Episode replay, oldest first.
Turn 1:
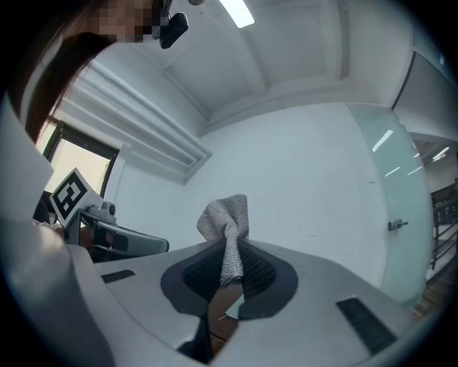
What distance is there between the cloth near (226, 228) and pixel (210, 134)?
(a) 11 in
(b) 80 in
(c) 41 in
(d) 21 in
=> (b)
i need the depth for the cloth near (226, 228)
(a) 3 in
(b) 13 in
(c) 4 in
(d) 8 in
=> (c)
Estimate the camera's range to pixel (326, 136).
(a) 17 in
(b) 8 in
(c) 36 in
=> (c)
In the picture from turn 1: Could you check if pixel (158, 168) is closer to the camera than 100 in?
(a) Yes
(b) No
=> (a)
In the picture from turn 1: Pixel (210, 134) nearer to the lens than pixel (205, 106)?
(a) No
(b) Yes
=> (b)
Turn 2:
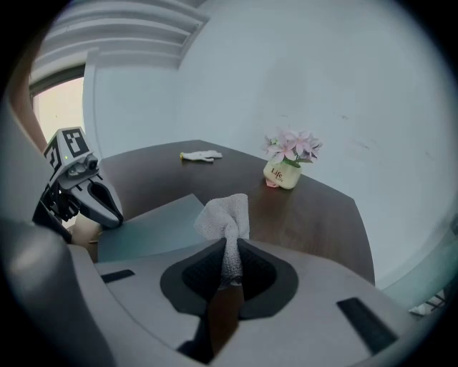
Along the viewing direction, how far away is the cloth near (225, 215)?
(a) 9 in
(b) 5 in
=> (b)
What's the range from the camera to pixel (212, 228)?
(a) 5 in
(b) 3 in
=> (a)
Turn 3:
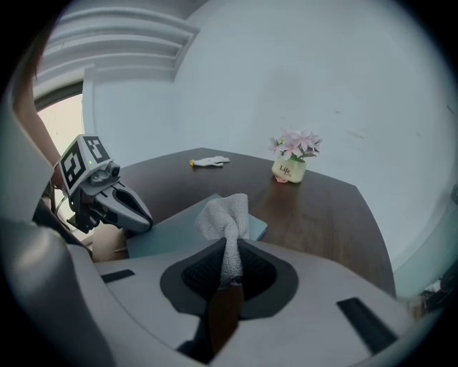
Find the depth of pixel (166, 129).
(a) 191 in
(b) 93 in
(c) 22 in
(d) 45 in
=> (d)
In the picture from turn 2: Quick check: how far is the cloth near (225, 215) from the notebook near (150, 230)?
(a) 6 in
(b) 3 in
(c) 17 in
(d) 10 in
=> (a)
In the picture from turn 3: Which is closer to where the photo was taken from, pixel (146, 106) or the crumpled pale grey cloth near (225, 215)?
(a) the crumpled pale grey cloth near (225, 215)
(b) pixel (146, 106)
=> (a)
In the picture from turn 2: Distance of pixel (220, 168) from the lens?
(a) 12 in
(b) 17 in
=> (b)
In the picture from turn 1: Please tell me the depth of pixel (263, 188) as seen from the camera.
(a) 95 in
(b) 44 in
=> (b)
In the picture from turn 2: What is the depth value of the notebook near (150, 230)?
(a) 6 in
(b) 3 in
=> (a)
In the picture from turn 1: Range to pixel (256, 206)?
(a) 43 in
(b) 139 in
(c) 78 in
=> (a)
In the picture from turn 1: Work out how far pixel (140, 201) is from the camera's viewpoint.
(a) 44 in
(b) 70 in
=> (a)
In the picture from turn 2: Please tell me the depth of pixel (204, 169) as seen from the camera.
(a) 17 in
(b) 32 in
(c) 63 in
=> (a)
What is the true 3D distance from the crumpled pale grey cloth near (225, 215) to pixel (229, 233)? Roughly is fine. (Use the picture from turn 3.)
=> 1 in.
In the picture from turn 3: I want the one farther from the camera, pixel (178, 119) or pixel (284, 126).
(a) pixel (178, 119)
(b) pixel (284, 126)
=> (a)
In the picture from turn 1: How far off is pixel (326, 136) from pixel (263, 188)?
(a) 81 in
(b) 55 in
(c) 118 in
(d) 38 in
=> (d)
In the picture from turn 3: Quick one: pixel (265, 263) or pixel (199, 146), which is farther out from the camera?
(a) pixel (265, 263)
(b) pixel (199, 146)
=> (b)
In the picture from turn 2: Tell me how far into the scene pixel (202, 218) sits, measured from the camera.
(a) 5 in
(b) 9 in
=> (a)
